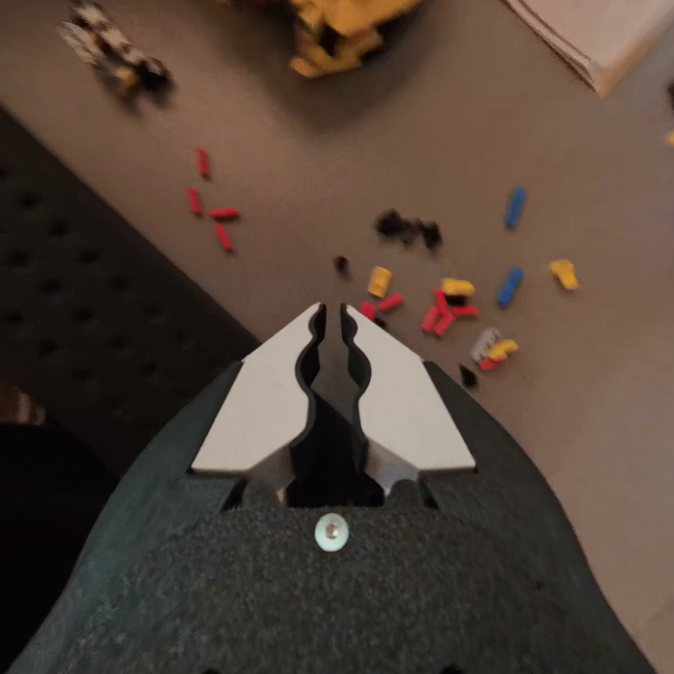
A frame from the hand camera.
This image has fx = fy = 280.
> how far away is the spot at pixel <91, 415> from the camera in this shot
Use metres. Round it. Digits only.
0.15
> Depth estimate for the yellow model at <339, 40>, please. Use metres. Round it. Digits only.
0.16
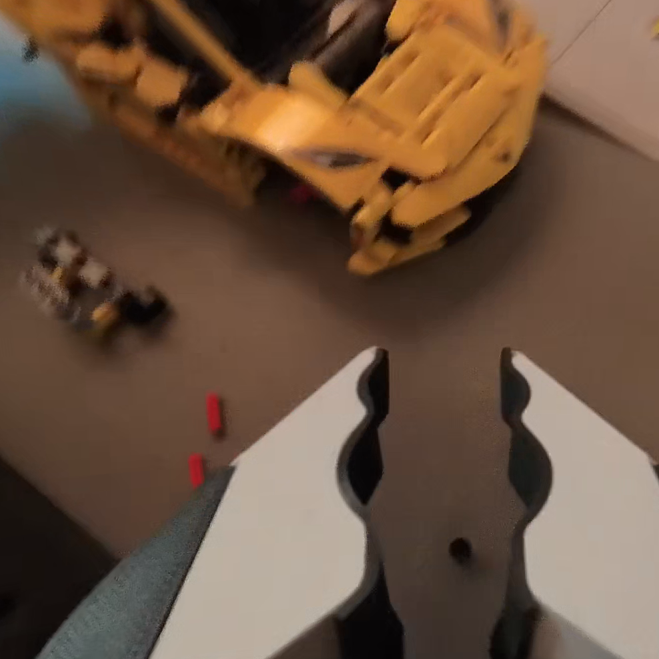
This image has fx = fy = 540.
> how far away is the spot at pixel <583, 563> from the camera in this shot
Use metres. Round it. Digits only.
0.07
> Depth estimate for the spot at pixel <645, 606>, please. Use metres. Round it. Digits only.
0.06
